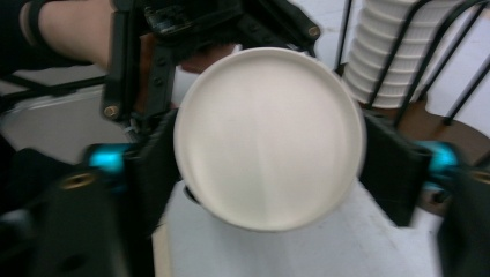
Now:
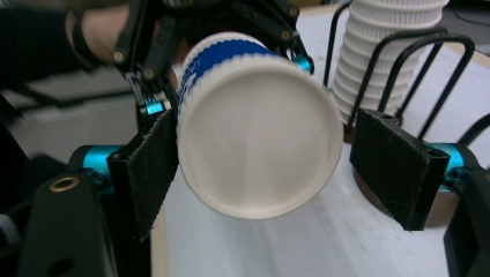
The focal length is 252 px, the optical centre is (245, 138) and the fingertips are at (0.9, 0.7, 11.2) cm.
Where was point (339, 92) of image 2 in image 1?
[356, 68]
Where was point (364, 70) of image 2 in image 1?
[391, 40]
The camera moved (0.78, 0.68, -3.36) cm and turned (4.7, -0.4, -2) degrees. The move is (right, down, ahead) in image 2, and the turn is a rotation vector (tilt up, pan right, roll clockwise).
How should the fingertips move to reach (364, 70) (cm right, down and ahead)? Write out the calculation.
Match in image 1: (391, 40)
Lens distortion: small
Without the rotation = (391, 40) rotated by (-4.7, 0.4, 2) degrees = (392, 68)
Disparity in x = 392 - 364 = 28 px
Pixels from centre = 392 - 245 = 147 px
Depth = (focal length * move right - pixels from centre * move ahead) / disparity = (252 * 0.78 - 147 * (-3.36)) / 28 = (196.56 - (-493.92)) / 28 = 690.48 / 28 = 24.7 cm
Right of the camera: about 11.8 cm
Down from the camera: about -6.6 cm
Offset = (right, down, depth) - fingertips = (11.8, -6.6, 24.7) - (0.9, 0.7, 11.2) = (10.9, -7.3, 13.5) cm
Between the fingers? no
